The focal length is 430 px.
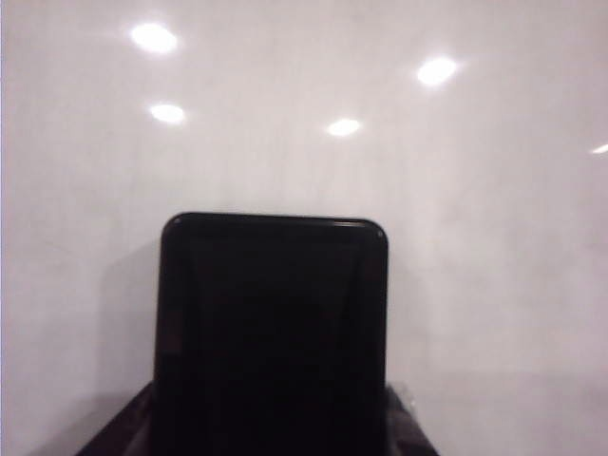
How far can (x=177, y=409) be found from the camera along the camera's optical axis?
0.095 m

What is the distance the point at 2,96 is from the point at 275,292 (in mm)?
100

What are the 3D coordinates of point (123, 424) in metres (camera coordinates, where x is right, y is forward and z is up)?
(-0.035, 0.082, -0.037)

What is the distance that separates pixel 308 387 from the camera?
3.94 inches

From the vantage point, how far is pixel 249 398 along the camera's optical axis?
99mm

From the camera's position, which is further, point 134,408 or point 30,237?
point 30,237

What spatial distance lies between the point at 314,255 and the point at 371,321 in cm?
2.0

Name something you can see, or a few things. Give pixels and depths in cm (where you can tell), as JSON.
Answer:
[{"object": "eraser", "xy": [273, 332], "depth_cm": 9.9}, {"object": "whiteboard", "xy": [494, 238]}]

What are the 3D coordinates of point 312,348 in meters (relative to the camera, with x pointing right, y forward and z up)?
(0.001, 0.100, -0.028)

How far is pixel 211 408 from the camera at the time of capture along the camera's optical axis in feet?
0.320

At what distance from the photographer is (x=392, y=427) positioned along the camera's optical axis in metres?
0.088

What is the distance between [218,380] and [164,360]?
13 millimetres

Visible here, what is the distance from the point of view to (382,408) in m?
0.098

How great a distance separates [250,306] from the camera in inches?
3.85

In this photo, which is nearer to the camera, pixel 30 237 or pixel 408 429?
pixel 408 429

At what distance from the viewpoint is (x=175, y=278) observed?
0.310 ft

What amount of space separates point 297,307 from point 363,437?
0.033m
